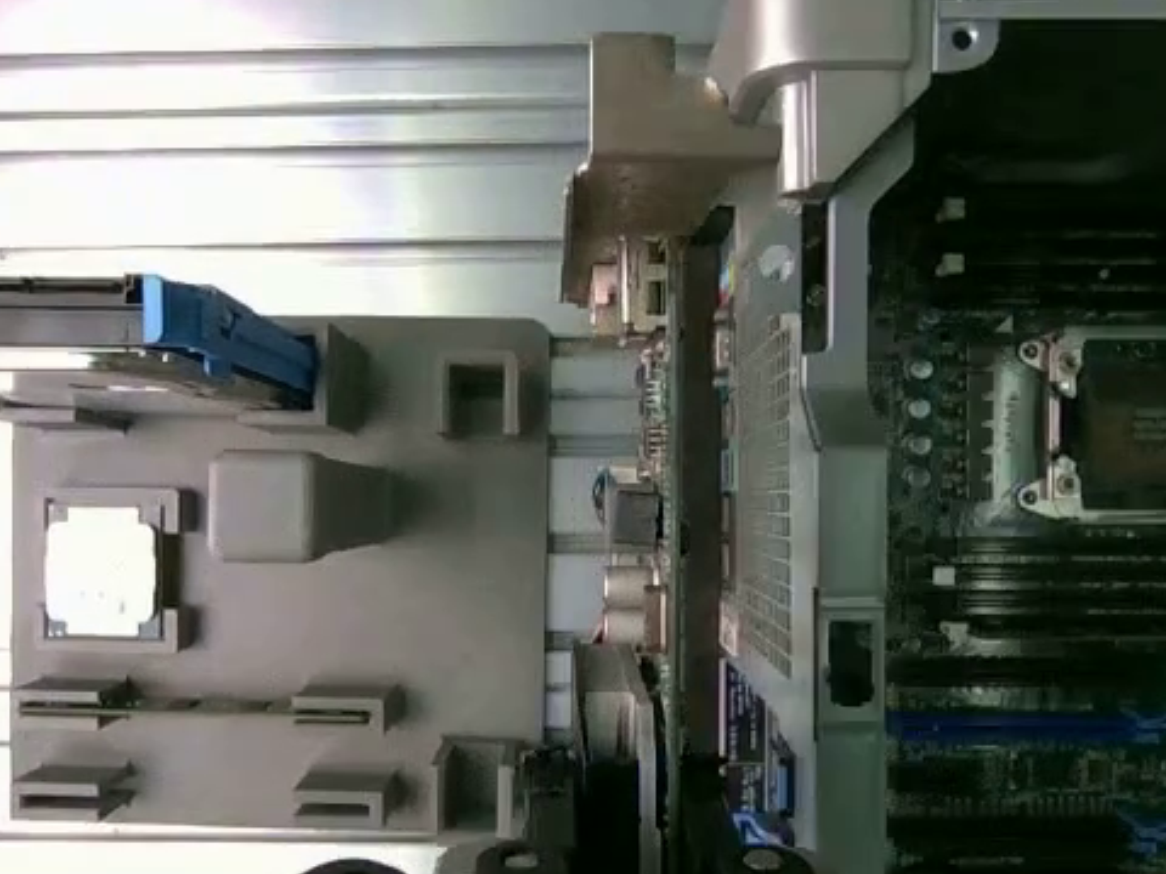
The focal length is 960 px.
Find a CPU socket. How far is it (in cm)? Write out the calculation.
Location: (1152, 423)
Edges: (1145, 328), (1145, 520)
Apparent size = 520 − 328 = 192 px
Physical size ≈ 7.3 cm
Distance from the camera = focal length × physical size / apparent size = 960 × 7.3 / 192 = 36.5 cm
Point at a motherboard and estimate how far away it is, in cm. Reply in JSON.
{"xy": [1111, 370], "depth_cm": 36.3}
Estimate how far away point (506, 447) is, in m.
0.383
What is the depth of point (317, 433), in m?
0.368
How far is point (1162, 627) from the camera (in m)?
0.364
